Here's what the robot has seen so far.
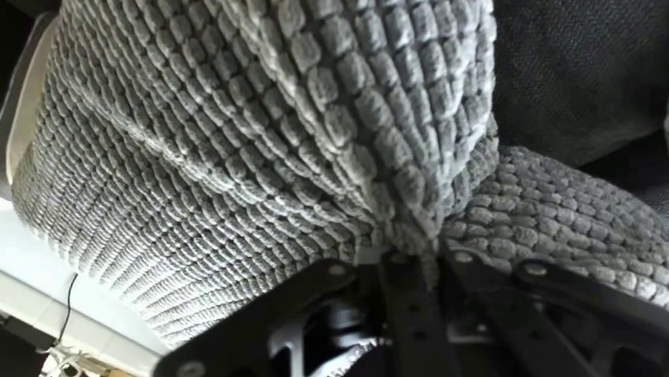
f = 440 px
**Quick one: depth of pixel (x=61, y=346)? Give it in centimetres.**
102.8cm

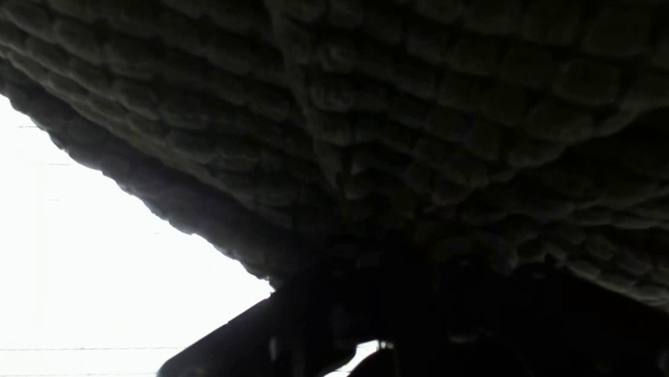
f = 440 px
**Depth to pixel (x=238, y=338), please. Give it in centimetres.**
9.3cm

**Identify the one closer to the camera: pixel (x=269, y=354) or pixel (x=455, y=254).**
pixel (x=269, y=354)

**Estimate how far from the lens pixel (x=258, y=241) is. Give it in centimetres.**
13.0cm

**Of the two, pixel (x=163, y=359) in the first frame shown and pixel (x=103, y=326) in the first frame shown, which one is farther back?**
pixel (x=103, y=326) in the first frame shown

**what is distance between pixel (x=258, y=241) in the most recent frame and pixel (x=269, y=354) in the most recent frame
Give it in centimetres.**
4.4cm

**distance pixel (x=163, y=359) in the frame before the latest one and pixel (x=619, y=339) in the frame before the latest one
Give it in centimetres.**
10.1cm

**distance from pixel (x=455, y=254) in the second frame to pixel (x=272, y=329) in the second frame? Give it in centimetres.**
5.8cm

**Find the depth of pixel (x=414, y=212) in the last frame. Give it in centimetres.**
12.0cm

